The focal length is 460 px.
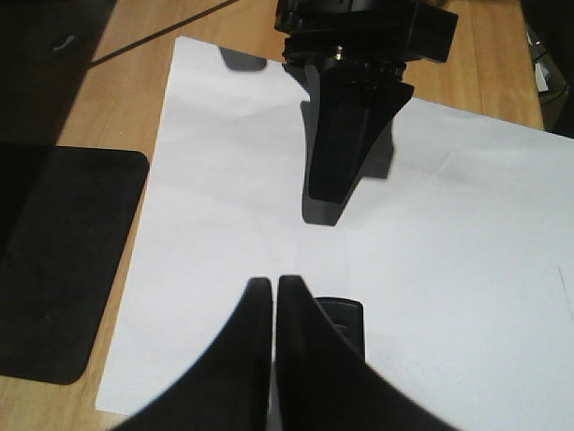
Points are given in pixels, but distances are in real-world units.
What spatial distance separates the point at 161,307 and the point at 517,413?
8.29 inches

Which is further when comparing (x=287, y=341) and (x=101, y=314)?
(x=101, y=314)

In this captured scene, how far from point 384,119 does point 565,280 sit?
0.147 m

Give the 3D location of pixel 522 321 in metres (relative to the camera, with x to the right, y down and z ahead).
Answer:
(0.138, 0.062, 0.281)

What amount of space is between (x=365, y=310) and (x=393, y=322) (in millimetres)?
18

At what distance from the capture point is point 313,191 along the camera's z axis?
287mm

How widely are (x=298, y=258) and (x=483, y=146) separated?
15.6 centimetres

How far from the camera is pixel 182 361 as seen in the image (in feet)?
0.906

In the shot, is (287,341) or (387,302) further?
(387,302)

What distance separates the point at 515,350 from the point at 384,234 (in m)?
0.098

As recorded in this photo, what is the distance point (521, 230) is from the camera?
0.305 metres

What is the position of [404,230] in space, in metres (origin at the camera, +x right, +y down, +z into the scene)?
(0.076, 0.009, 0.307)

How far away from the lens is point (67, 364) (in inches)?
10.85

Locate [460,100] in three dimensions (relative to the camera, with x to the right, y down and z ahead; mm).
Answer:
(131, -87, 353)

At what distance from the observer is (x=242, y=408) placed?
6.5cm

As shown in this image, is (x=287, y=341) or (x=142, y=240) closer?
(x=287, y=341)

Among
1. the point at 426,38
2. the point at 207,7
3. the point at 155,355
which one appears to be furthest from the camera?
the point at 207,7

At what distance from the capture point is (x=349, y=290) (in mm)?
289

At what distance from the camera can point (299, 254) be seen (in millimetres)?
300

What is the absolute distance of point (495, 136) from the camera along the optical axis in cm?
33.5

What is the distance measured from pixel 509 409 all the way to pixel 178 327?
0.192 metres

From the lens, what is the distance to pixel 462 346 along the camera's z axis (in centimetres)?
27.7

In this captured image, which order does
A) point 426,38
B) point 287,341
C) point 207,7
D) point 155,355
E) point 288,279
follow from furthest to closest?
point 207,7 → point 155,355 → point 426,38 → point 288,279 → point 287,341
